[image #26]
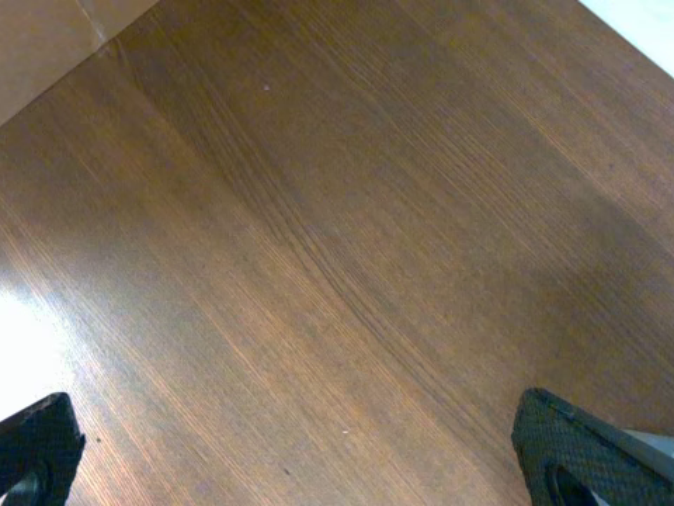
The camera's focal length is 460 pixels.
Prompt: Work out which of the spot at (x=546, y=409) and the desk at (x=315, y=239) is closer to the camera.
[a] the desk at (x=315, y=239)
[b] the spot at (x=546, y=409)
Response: [b] the spot at (x=546, y=409)

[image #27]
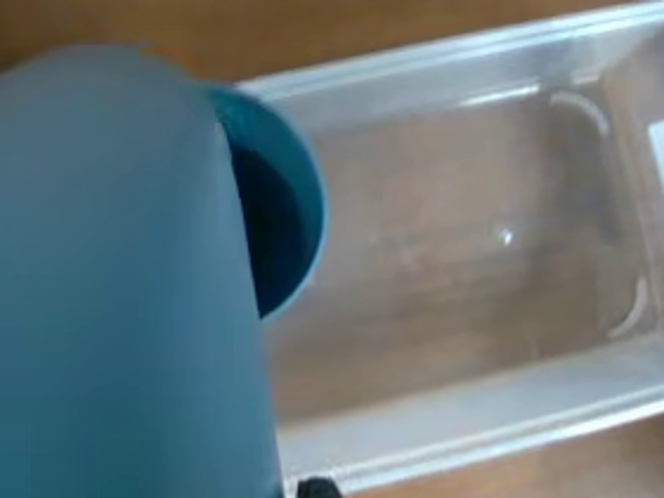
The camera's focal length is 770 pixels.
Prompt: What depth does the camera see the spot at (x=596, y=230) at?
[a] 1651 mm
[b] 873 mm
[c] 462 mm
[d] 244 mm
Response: [c] 462 mm

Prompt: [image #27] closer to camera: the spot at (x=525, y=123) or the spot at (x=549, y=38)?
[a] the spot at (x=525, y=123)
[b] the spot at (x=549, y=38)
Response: [b] the spot at (x=549, y=38)

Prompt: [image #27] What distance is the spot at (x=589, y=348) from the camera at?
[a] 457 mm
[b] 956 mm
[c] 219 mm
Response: [a] 457 mm

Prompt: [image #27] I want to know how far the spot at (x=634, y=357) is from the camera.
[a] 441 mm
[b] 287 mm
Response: [a] 441 mm

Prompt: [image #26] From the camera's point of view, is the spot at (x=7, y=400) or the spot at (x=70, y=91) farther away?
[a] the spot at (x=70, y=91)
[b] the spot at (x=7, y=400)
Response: [a] the spot at (x=70, y=91)

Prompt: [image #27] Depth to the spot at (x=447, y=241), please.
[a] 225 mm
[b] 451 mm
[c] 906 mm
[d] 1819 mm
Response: [b] 451 mm

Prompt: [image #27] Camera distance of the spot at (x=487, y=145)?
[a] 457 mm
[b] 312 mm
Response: [a] 457 mm

